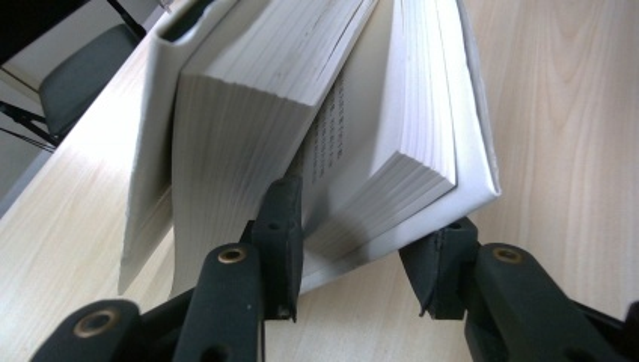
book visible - Yes.
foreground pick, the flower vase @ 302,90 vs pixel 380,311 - Not in view.
